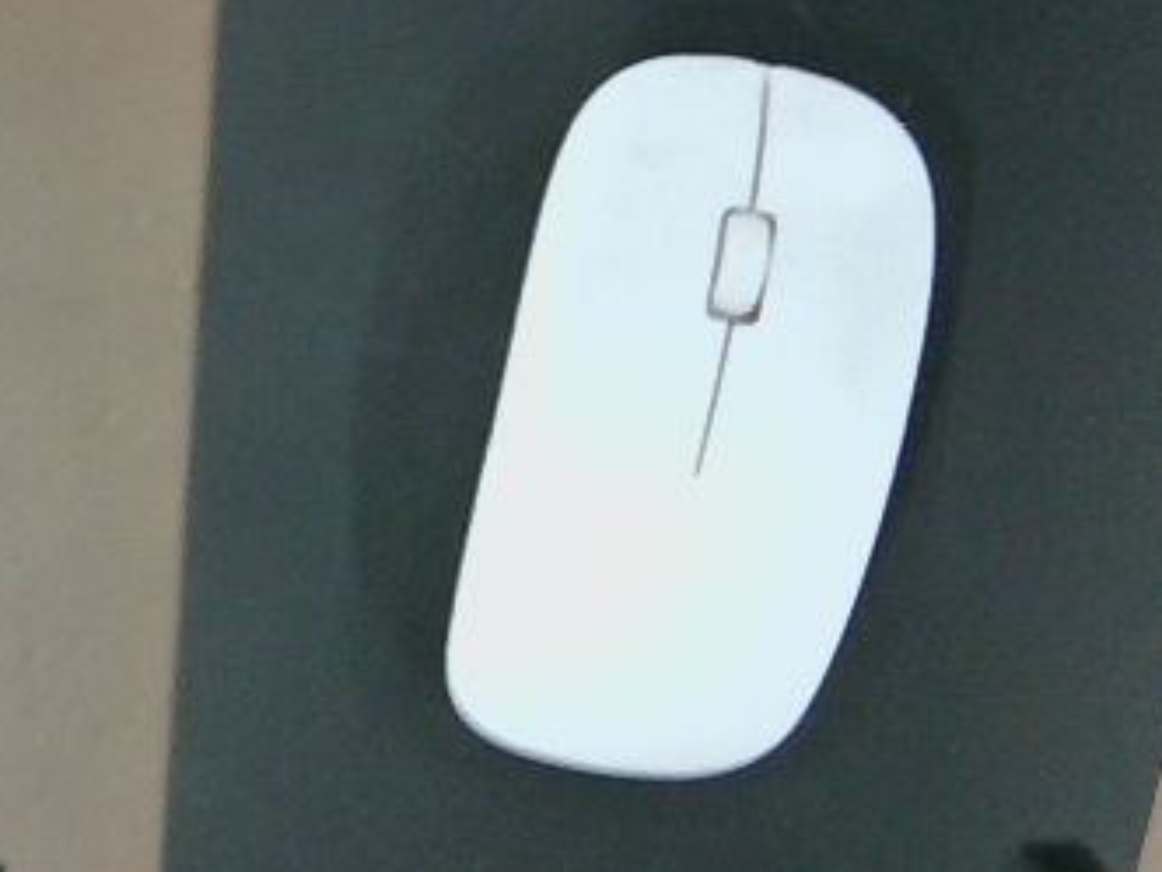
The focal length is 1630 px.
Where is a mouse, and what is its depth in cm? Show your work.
Location: (729, 278)
Edge pixels: (621, 776), (777, 68)
Apparent size = sqrt((777 - 621)^2 + (776 - 68)^2) = 725 px
Real size: about 11.4 cm
Distance from the camera = focal length * real size / apparent size = 1630 * 11.4 / 725 = 25.6 cm
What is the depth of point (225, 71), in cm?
25.2
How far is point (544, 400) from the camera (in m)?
0.243
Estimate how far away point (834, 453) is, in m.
0.245
